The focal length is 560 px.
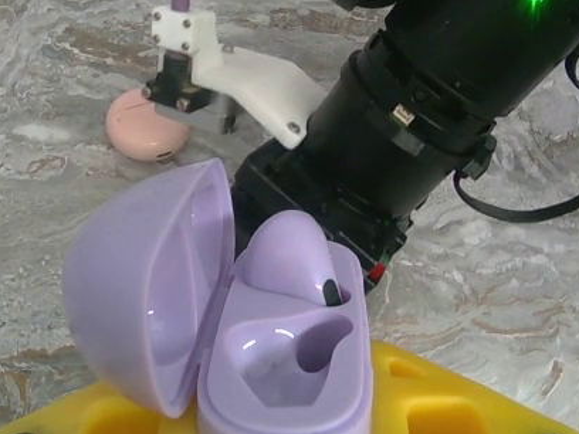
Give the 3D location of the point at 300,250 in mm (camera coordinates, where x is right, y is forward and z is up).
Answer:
(1, 80, -5)

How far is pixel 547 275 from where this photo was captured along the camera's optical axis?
34.7 cm

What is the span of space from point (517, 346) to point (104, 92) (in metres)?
0.293

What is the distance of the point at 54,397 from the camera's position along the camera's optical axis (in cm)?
25.7

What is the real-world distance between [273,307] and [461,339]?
0.261 metres

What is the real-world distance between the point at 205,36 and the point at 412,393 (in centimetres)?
17.9

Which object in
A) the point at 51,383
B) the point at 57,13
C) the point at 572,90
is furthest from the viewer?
the point at 572,90

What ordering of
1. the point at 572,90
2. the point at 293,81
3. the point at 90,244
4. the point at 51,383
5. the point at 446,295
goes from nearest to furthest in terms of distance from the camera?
the point at 90,244
the point at 293,81
the point at 51,383
the point at 446,295
the point at 572,90

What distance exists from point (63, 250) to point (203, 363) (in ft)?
0.821

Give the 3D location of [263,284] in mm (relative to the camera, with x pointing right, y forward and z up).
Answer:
(-4, 81, -10)

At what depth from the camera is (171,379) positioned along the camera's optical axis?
6.6cm

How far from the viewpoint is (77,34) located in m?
0.377

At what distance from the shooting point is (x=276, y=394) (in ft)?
0.230

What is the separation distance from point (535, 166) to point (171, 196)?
1.231ft

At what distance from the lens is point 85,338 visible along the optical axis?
0.061m

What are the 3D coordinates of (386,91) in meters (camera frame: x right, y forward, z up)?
(0.034, 0.191, 0.044)

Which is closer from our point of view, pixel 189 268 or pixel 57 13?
pixel 189 268

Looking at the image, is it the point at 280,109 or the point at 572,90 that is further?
the point at 572,90

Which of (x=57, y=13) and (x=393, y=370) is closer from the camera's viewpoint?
(x=393, y=370)

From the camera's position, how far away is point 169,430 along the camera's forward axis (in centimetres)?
6.6

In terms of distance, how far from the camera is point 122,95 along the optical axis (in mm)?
332

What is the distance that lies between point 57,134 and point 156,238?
0.986 feet

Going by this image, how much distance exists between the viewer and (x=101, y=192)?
12.47 inches
